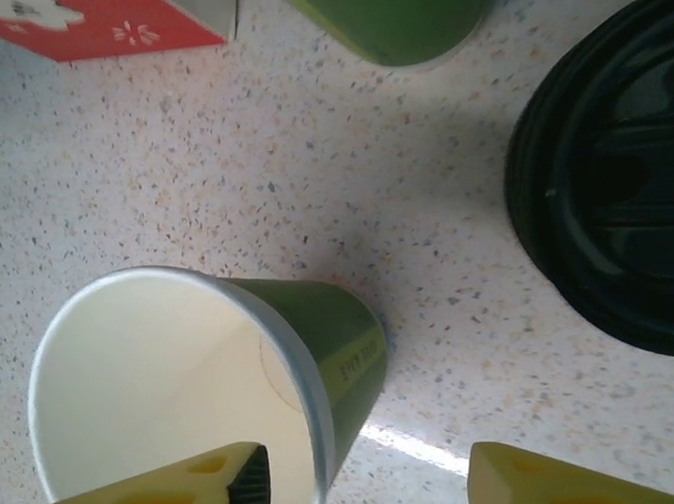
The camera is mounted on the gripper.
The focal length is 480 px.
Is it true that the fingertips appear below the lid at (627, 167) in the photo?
yes

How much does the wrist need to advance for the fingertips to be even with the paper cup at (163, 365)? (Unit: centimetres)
about 6.6 centimetres

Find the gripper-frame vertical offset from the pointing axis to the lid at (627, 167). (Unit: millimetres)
up by 43 millimetres

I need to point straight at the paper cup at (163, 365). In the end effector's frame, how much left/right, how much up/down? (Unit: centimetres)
left by 6.9 centimetres; down by 2.4 centimetres

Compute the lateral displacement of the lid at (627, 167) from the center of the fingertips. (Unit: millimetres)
right by 76 millimetres

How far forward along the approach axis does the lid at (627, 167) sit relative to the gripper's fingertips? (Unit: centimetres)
about 7.0 centimetres

